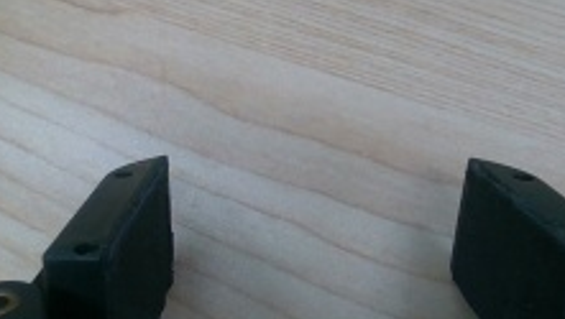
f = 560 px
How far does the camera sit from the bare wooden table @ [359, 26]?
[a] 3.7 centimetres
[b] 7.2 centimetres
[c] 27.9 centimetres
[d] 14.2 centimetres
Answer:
[d] 14.2 centimetres
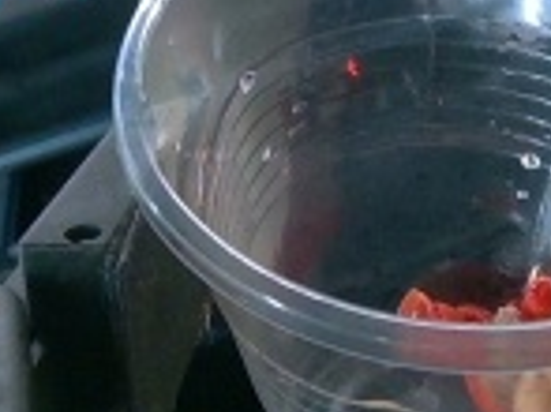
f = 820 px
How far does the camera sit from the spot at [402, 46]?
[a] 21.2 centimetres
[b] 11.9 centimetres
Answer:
[b] 11.9 centimetres
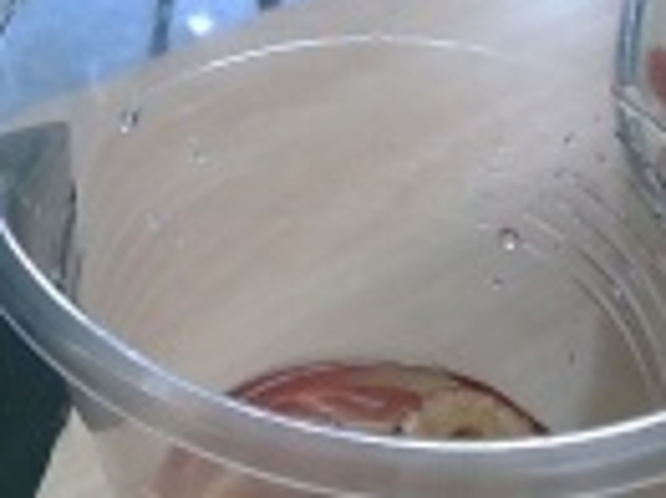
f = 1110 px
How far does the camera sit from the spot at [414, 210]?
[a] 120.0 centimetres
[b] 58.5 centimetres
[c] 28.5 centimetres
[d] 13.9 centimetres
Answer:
[d] 13.9 centimetres
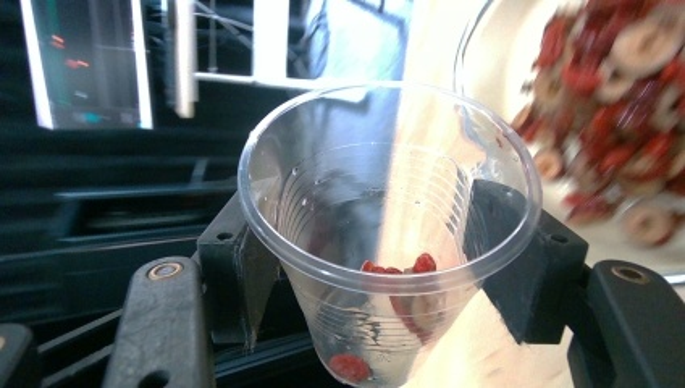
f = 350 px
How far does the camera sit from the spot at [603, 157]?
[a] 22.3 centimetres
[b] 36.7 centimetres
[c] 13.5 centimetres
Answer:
[c] 13.5 centimetres
